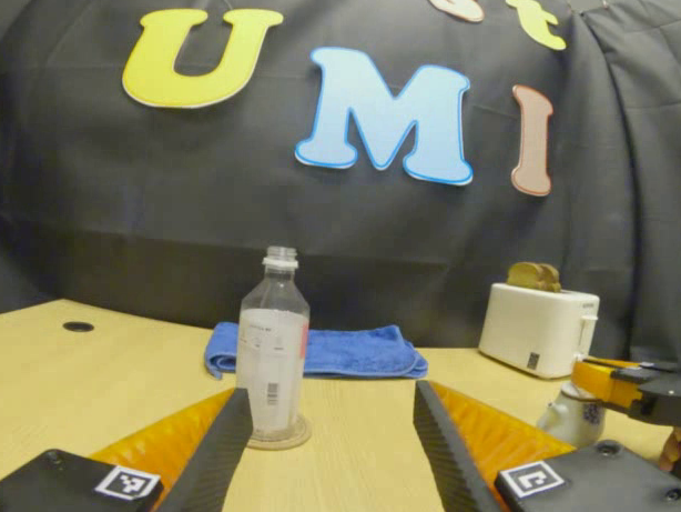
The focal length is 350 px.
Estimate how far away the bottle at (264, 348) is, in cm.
31.4
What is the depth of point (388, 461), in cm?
27.6
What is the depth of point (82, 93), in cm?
60.9
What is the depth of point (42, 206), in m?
0.596
